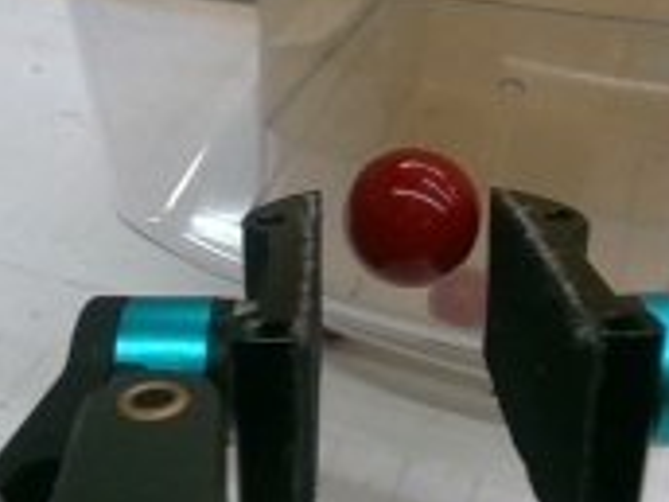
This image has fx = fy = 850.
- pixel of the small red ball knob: (414, 215)
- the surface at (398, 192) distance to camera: 12 cm
